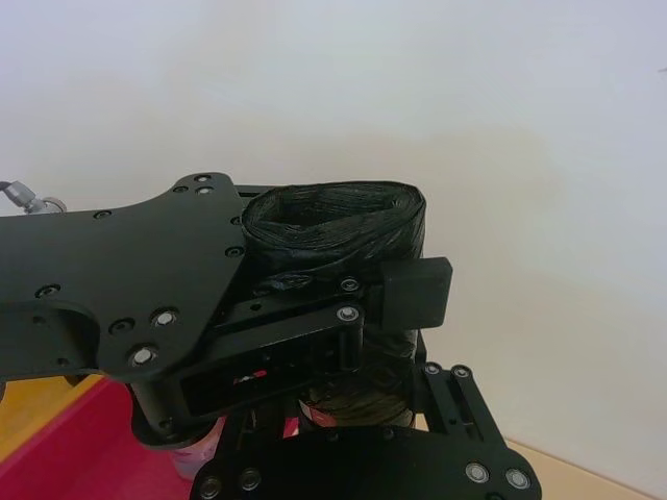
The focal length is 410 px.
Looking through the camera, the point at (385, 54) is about 22 cm away.
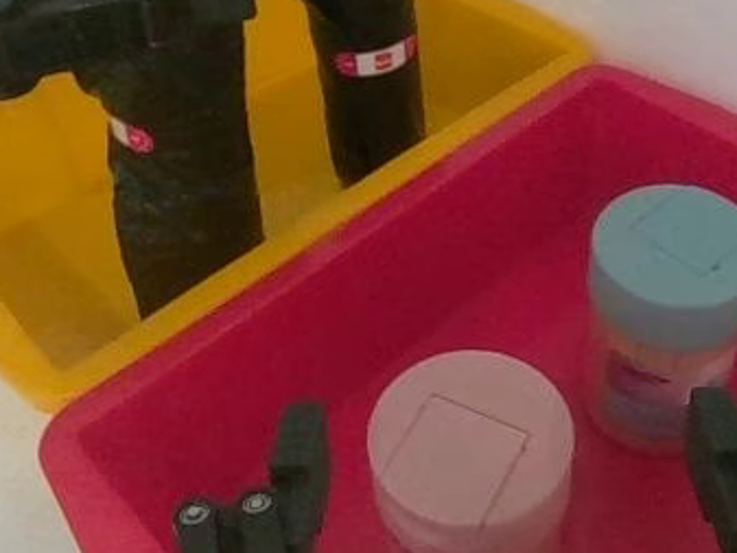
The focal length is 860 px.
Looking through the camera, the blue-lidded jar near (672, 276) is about 23 cm away.
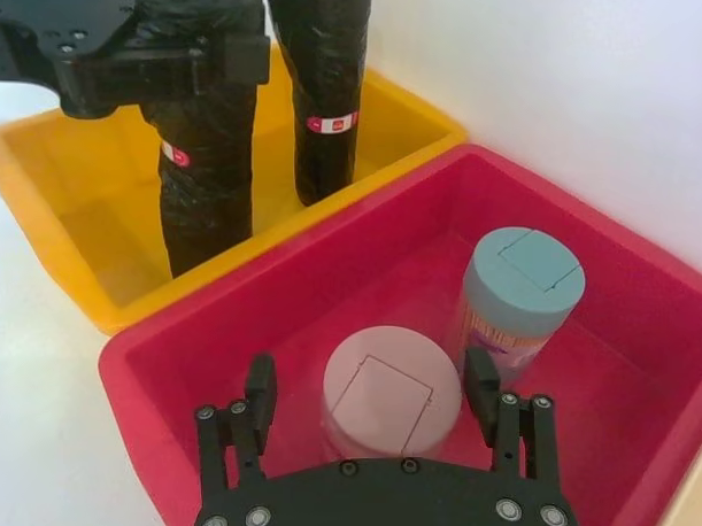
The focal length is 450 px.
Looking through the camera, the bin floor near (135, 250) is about 30 cm away.
